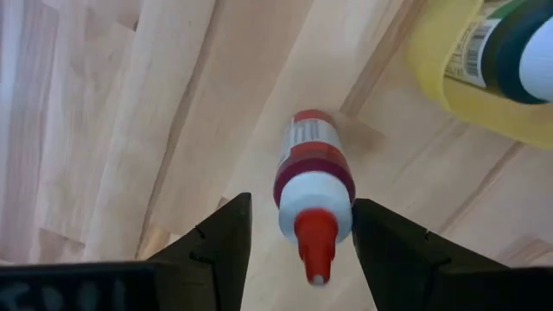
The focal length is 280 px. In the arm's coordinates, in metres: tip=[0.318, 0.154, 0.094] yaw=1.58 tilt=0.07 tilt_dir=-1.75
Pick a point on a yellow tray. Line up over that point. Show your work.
Yellow tray: pixel (482, 107)
Where the gripper would land: (304, 207)
Error right in the picture ≈ 0.087 m
Error up in the picture ≈ 0.032 m
Picture right, in the arm's axes = (cos(yaw), sin(yaw)) = (cos(1.58), sin(1.58)) = (-0.009, 1.000)
Picture up, in the arm's axes = (-sin(yaw), cos(yaw)) = (-1.000, -0.009)
Move = error right × picture right + error up × picture up = 0.087 × (-0.009, 1.000) + 0.032 × (-1.000, -0.009) = (-0.033, 0.087) m
Goal = tip + move = (0.318, 0.154) + (-0.033, 0.087) = (0.285, 0.241) m
Length of the move = √((-0.033)² + 0.087²) = 0.093 m
Lined up already (within 0.02 m)? 0.093 ≥ 0.02, so no
